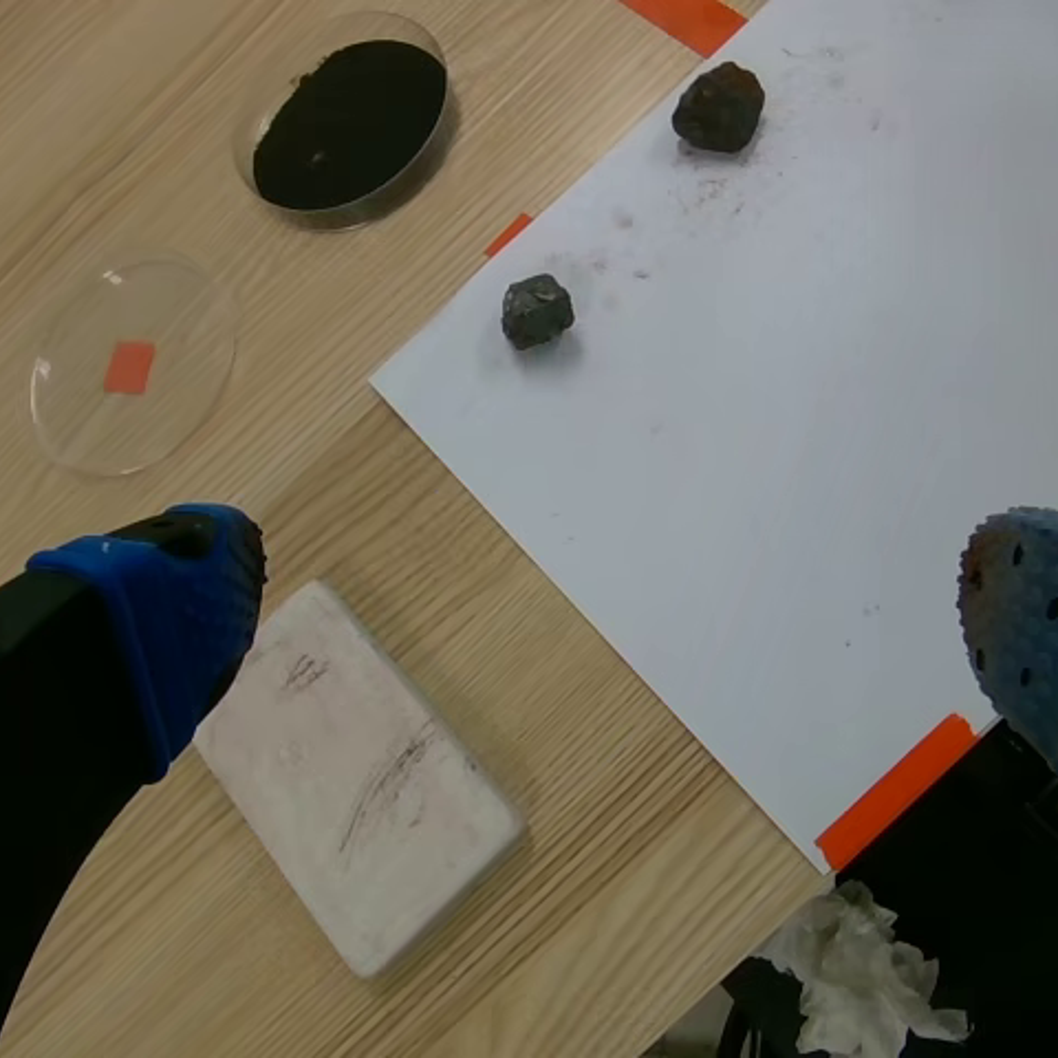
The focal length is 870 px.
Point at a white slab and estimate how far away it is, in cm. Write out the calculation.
Position in the image: (355, 805)
Opposite edges: (264, 845), (429, 705)
Size in the image = √((429 − 264)² + (845 − 705)²) = 216 px
Real size ≈ 6.3 cm
Distance from the camera = focal length × real size ÷ size in the image = 870 × 6.3 ÷ 216 = 25.4 cm
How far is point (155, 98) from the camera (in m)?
0.369
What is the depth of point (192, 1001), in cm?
25.8
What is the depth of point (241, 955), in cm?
25.8
